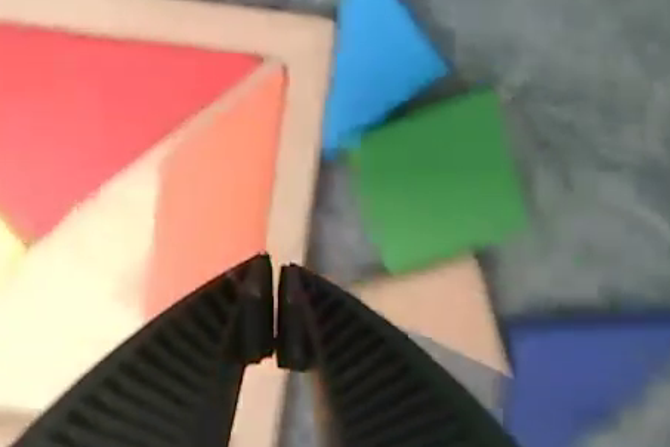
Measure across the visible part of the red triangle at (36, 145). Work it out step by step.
True size ≈ 5.0 cm
Endpoints: (24, 240), (51, 30)
Apparent size = √((51 − 24)² + (240 − 30)²) = 212 px
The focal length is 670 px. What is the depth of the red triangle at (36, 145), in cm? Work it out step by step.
Distance from the camera = focal length × true size ÷ apparent size = 670 × 5.0 ÷ 212 = 15.8 cm
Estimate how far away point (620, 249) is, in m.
0.168
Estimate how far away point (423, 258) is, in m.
0.161
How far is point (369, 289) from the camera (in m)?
0.168
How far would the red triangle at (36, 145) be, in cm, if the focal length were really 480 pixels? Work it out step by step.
Distance from the camera = focal length × true size ÷ apparent size = 480 × 5.0 ÷ 212 = 11.3 cm
